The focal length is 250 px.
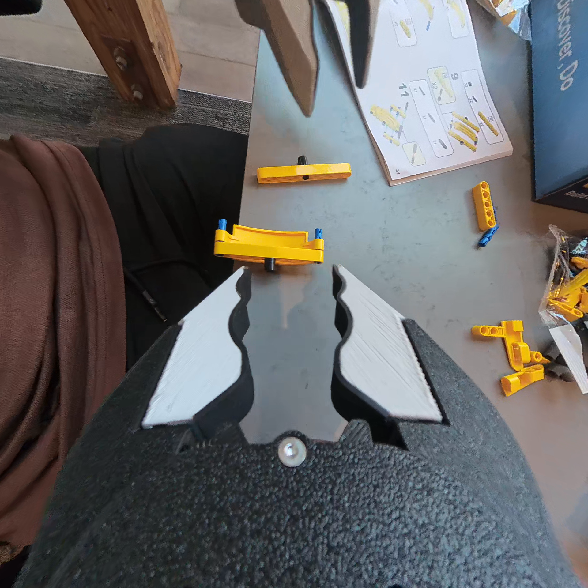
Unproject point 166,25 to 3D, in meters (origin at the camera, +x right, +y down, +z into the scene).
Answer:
(-0.405, -0.851, 0.782)

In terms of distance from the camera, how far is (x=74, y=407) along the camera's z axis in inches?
7.39

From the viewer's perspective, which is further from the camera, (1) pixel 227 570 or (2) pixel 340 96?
(2) pixel 340 96

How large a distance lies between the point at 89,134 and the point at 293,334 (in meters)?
1.131

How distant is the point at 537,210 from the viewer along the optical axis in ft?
0.707

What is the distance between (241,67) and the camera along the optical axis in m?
0.969

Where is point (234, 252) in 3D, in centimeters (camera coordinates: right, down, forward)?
(-3.7, -2.6, 15.6)

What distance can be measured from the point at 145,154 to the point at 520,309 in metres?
0.389

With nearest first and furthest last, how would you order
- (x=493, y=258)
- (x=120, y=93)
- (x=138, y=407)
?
(x=138, y=407) < (x=493, y=258) < (x=120, y=93)

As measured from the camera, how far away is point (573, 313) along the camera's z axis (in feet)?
0.626

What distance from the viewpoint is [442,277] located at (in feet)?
0.633

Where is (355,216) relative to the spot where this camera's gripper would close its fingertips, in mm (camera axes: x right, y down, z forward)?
(48, -45, 37)

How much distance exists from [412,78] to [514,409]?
0.918 feet

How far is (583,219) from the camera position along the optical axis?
22.1cm

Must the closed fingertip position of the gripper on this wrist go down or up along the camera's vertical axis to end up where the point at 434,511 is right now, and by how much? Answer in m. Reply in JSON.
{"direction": "down", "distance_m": 0.053}

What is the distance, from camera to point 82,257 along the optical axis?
0.208m

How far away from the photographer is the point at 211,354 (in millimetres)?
79

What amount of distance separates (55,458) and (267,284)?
21.2 centimetres

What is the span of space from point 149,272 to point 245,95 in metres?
1.036

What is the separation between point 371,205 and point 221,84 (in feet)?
3.630

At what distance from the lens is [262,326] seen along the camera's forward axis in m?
0.168

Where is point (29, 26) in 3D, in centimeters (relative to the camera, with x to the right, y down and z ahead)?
(-93.4, -94.3, 87.0)

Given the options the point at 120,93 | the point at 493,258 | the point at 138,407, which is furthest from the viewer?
the point at 120,93

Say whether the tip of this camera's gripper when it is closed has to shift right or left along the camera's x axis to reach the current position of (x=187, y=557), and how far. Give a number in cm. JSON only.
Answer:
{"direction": "left", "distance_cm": 1.6}

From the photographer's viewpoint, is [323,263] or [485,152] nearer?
[323,263]

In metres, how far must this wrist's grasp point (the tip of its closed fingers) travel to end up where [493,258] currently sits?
0.172

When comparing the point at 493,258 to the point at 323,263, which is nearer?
the point at 323,263
